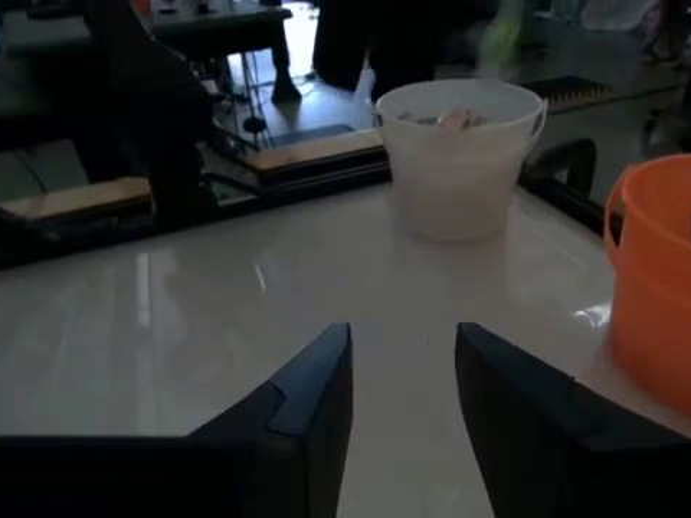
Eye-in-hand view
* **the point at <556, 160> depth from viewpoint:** 51.0 cm.
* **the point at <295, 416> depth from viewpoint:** 6.2 cm.
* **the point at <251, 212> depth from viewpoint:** 51.4 cm.
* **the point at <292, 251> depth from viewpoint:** 45.0 cm.
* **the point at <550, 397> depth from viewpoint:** 6.7 cm.
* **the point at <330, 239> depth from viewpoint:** 46.2 cm.
